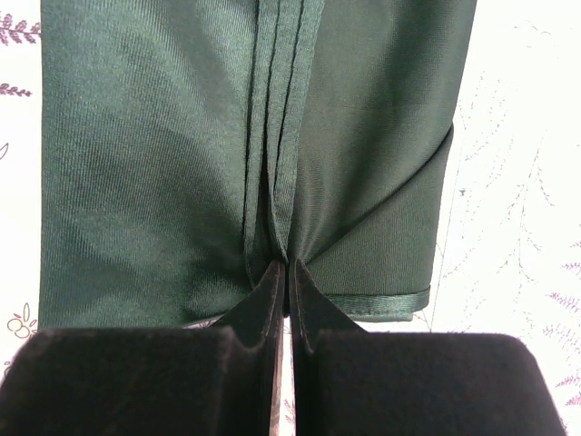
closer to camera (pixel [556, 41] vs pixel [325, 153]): pixel [325, 153]
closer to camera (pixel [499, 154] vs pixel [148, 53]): pixel [148, 53]
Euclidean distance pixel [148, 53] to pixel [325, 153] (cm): 7.2
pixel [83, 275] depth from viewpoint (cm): 12.8
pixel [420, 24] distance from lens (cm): 13.5
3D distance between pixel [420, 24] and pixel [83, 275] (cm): 15.7
